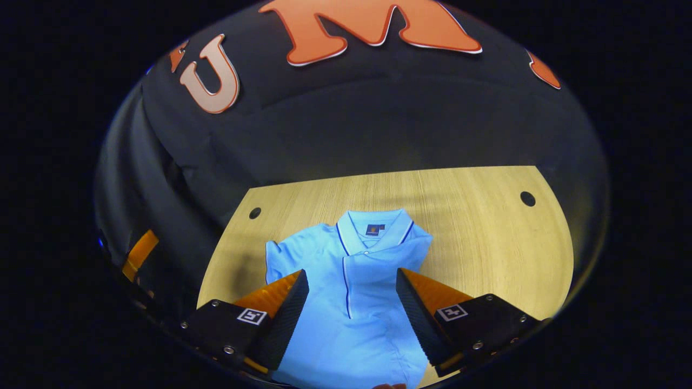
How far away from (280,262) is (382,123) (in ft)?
1.451

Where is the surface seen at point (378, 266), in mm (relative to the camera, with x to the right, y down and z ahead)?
(62, 149, 313)

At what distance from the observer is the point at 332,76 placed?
0.847 feet

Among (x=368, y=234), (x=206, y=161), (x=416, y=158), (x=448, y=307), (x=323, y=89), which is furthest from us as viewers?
(x=206, y=161)

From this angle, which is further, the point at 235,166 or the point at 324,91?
the point at 235,166

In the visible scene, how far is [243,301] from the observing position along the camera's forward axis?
0.080 m

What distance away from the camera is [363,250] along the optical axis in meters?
0.347

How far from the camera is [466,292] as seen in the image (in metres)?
0.213

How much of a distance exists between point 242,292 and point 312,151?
0.491 metres

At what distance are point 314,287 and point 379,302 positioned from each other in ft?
0.457

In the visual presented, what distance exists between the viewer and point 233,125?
0.386 meters

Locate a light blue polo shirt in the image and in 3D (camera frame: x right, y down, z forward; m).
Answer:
(351, 270), at (0.010, 0.163, 0.321)

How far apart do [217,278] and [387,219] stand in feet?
1.859

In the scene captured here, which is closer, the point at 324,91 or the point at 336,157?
the point at 324,91

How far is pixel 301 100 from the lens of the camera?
1.035 ft

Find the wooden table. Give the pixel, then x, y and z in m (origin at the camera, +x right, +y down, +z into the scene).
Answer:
(476, 243), at (0.268, 0.105, 0.276)

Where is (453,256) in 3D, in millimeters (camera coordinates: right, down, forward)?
(210, 129, 277)

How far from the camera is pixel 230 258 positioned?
0.439 m

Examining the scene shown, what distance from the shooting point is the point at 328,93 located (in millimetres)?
295
